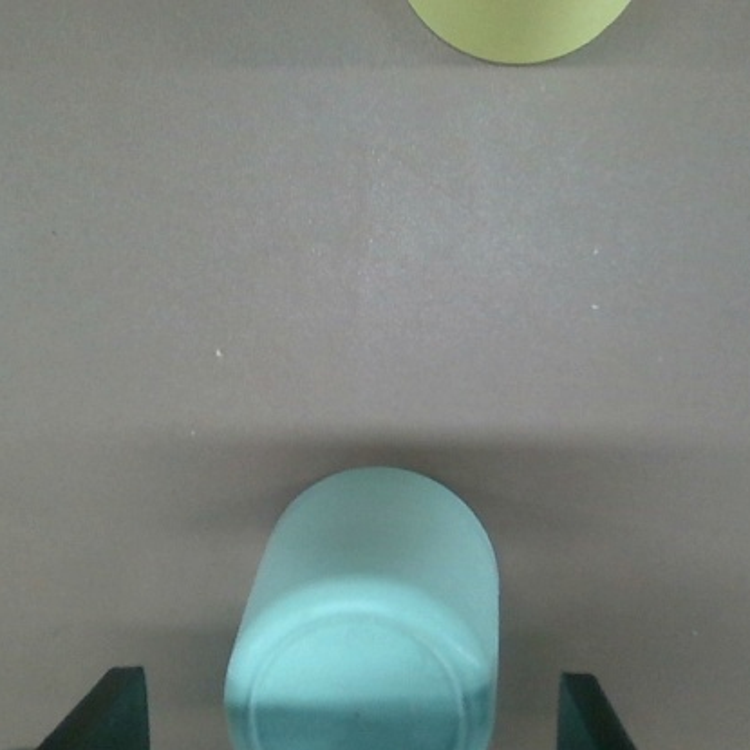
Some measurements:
How far are you from the mint green tumbler? Measure from the fingertips.
The mint green tumbler is 1.3 in away.
How much farther forward along the approach axis is the yellow cup than the fingertips?
1.7 in along the approach axis.
How big is the sideways gap from the hand to the yellow cup, and which way?
1.5 in right, approximately.
